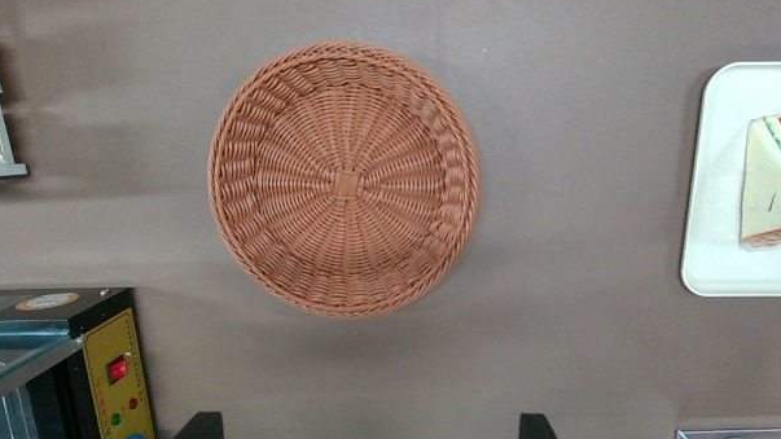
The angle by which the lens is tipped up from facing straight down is 10°.
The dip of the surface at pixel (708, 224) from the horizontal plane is 0°.
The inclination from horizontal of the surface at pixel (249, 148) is 50°.
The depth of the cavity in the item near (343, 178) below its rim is 4 cm.
